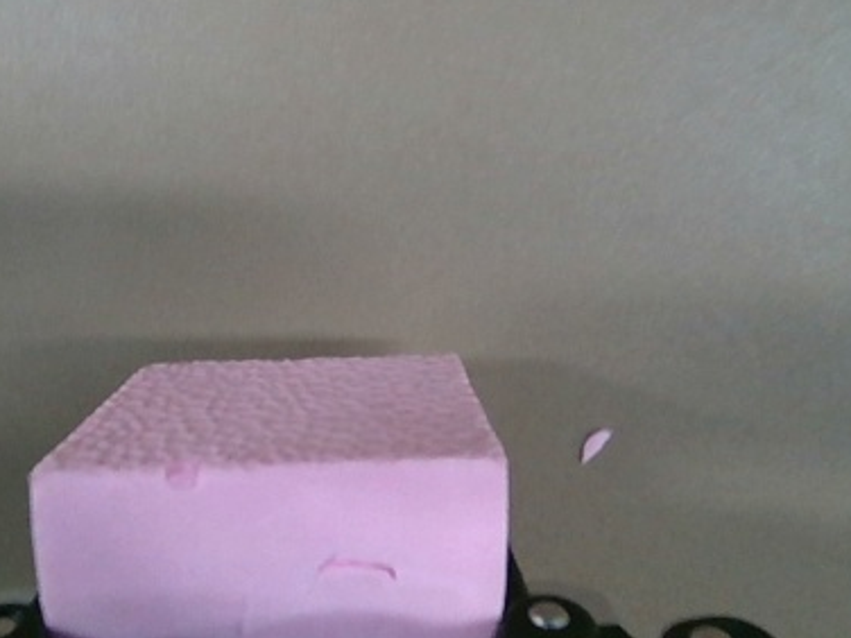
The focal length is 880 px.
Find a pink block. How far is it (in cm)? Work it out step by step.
Pixel: (288, 516)
Endpoints: (32, 531), (505, 531)
Span in pixels = 505 − 32 = 473 px
Physical span ≈ 5.9 cm
Depth = focal length × physical span ÷ span in pixels = 880 × 5.9 ÷ 473 = 11.0 cm
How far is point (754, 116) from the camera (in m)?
0.190
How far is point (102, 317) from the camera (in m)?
0.209
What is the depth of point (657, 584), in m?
0.197
